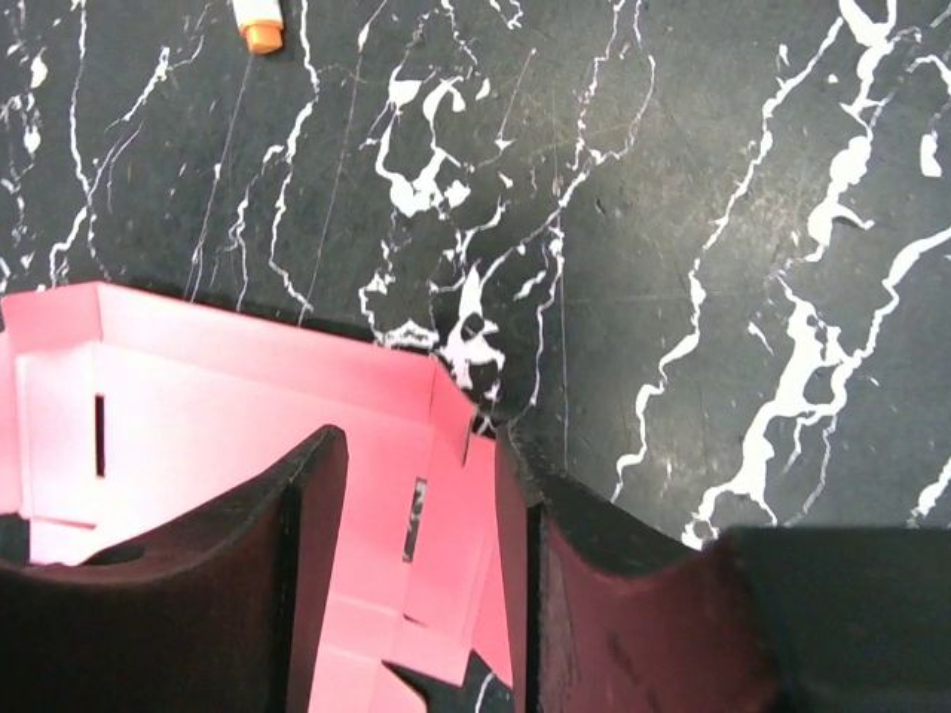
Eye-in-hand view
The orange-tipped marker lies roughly 0.13 m from the fingertips.
